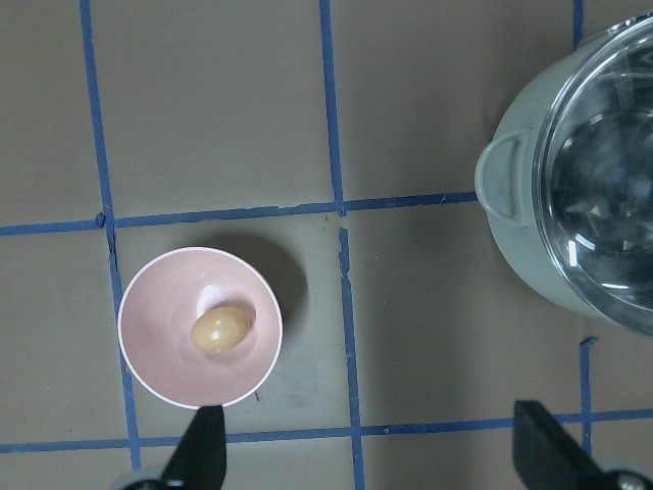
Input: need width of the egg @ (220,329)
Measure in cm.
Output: Around 5.6 cm across.
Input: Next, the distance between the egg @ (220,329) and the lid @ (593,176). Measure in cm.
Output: Close to 36.9 cm.
